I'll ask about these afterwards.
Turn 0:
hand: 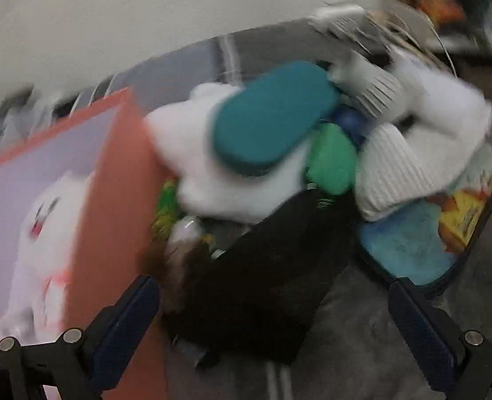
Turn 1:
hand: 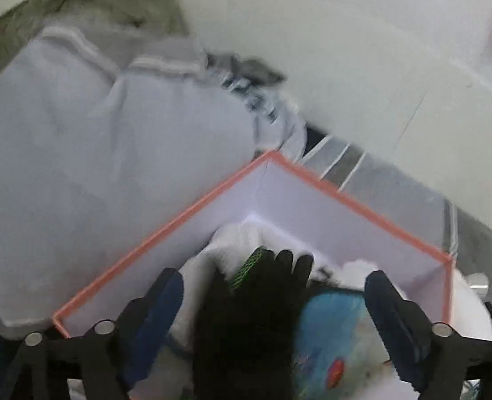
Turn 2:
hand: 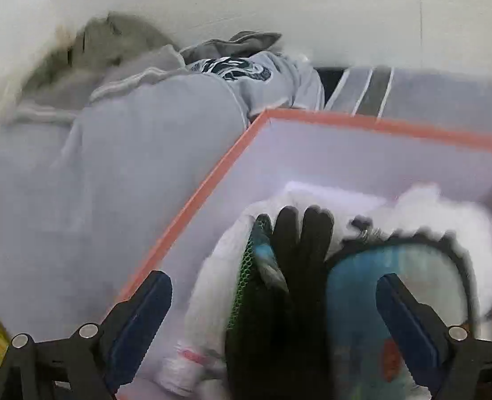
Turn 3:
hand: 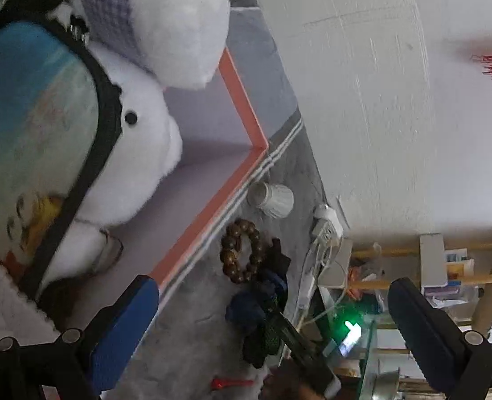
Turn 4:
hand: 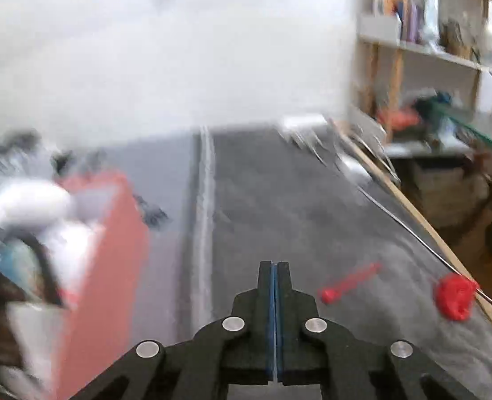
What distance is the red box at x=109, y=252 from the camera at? Approximately 30.6cm.
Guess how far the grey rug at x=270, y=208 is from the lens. Approximately 47.9cm.
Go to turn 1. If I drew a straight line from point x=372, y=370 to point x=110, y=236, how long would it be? Approximately 24.9cm.
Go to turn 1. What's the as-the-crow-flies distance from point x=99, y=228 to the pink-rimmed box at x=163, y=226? Approximately 6.6cm.
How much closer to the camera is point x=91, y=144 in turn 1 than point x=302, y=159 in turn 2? 15.2cm.
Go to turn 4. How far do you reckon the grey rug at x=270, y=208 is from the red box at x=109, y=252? Approximately 27.9cm.
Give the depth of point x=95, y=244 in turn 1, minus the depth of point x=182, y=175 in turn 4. -36.8cm.
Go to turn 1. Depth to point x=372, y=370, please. Approximately 18.2cm.
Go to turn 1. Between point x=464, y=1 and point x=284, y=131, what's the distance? Approximately 57.5cm.
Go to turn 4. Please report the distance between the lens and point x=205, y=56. Approximately 68.0cm.
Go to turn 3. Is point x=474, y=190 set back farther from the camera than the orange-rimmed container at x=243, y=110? Yes.
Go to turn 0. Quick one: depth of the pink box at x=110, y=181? Approximately 21.8cm.
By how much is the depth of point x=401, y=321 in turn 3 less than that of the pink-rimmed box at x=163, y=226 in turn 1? 16.8cm.
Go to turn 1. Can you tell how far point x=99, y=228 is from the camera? Approximately 20.5cm.
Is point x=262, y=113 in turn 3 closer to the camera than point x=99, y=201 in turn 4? No.
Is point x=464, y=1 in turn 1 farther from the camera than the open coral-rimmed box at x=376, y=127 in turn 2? Yes.
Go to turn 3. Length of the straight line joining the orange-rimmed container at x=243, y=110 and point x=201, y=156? Approximately 7.8cm.
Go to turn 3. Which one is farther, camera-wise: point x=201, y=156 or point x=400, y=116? Point x=400, y=116.
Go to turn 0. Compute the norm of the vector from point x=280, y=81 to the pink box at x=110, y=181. Approximately 17.7cm.
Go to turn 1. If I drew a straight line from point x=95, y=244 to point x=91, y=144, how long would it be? Approximately 8.3cm.
